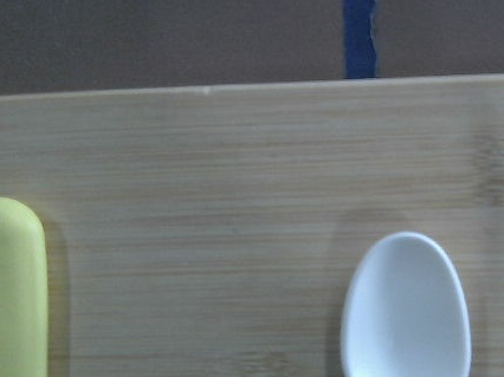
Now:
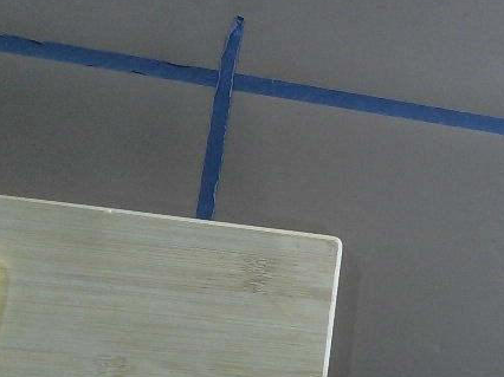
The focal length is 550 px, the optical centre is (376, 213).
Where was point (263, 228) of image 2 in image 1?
[496, 76]
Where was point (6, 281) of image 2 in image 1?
[63, 245]
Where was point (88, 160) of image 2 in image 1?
[151, 6]
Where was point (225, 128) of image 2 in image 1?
out of view
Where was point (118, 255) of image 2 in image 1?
[237, 171]
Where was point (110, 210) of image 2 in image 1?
[207, 90]
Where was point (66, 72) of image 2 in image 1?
out of view
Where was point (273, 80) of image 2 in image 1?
out of view
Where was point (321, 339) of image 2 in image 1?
out of view
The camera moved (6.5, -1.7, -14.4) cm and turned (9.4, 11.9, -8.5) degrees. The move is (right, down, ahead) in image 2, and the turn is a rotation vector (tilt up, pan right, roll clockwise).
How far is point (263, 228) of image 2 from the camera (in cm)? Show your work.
In image 1: (496, 76)
Lens distortion: small
With the camera's turn undone = (496, 76) rotated by (-9.4, -11.9, 8.5) degrees = (390, 181)
Parallax in x = 390 − 263 = 127 px
Pixels from centre = 390 − 376 = 14 px
Depth = (focal length × move right − pixels from centre × move ahead) / parallax = (550 × 6.5 − 14 × (-14.4)) / 127 = (3575 − (-201.6)) / 127 = 3776.6 / 127 = 29.7 cm
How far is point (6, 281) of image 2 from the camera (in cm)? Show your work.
In image 1: (63, 245)
Lens distortion: small
With the camera's turn undone = (63, 245) rotated by (-9.4, -11.9, 8.5) degrees = (-128, 285)
Parallax in x = -128 − 6 = -134 px
Pixels from centre = -128 − 376 = -504 px
Depth = (focal length × move right − pixels from centre × move ahead) / parallax = (550 × 6.5 − (-504) × (-14.4)) / (-134) = (3575 − 7257.6) / (-134) = -3682.6 / (-134) = 27.5 cm
